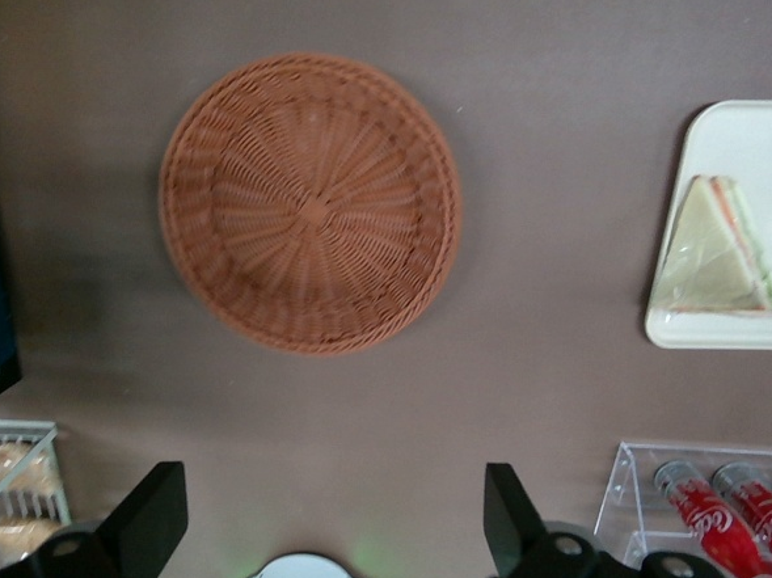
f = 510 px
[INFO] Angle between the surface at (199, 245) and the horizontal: 55 degrees
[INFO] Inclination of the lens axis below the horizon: 70 degrees
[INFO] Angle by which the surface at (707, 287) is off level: 90 degrees
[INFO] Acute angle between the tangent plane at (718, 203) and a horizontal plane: 5 degrees
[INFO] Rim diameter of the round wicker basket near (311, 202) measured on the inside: 27.6 centimeters
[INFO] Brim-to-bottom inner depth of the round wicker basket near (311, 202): 4.7 centimeters
